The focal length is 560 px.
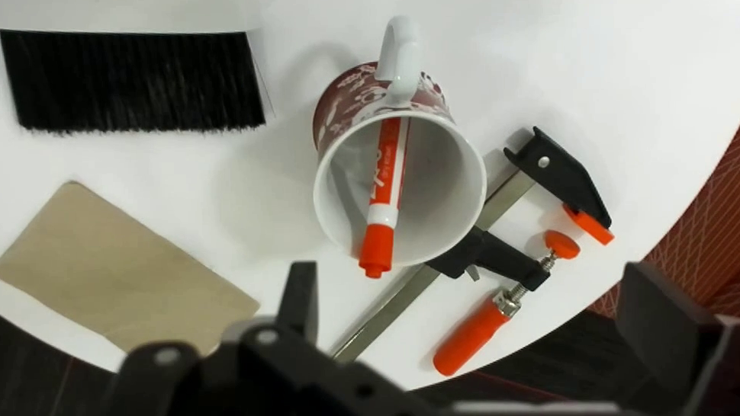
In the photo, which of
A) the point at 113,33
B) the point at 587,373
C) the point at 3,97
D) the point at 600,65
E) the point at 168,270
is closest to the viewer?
the point at 113,33

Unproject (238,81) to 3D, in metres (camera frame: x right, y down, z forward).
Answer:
(-0.078, -0.075, 0.332)

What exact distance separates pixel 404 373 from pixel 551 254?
172 mm

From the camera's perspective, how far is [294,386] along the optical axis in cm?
9.5

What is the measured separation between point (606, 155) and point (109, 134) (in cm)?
33.9

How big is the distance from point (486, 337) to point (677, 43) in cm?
26.0

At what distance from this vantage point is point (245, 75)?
330 millimetres

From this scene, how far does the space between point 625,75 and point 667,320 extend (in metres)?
0.283

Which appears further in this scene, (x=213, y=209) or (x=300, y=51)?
(x=213, y=209)

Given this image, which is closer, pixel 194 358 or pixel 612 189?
pixel 194 358

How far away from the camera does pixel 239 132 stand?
36.1 cm

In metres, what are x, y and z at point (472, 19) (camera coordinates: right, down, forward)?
(0.062, -0.114, 0.343)

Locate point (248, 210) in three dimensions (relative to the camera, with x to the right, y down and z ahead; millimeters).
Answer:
(-85, 2, 391)

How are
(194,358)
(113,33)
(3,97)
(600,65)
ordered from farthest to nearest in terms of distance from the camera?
(600,65) → (3,97) → (113,33) → (194,358)

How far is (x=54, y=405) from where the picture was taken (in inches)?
58.01

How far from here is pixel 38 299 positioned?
16.01 inches

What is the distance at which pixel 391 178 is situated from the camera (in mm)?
294

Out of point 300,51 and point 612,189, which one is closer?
point 300,51

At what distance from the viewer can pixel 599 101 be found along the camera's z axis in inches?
15.06

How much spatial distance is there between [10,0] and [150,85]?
0.078 m

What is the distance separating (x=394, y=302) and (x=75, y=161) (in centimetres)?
25.2

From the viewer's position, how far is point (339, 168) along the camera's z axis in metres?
0.367

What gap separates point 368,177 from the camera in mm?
383
